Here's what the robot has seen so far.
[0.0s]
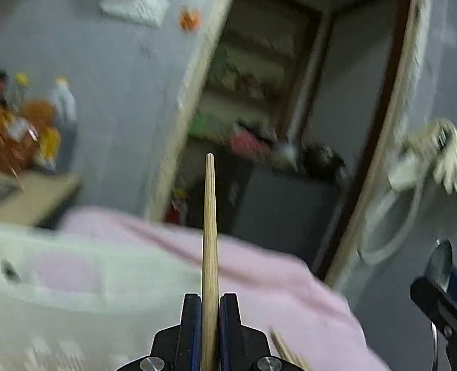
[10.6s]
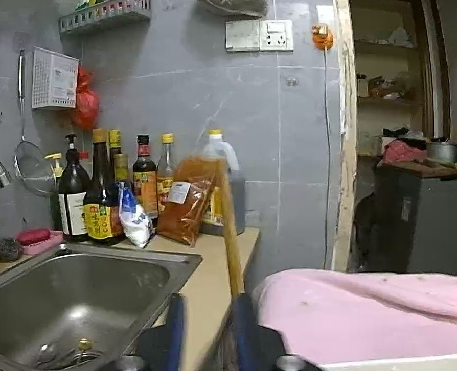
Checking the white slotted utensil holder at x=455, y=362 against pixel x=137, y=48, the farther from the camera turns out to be pixel x=137, y=48.
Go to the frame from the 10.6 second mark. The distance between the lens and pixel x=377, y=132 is 1906 mm.
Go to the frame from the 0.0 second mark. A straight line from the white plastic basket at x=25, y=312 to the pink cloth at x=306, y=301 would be 434 mm long.
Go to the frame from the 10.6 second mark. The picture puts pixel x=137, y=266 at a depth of 592 mm.
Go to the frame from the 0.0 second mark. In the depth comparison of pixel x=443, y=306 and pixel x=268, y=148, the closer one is pixel x=443, y=306.
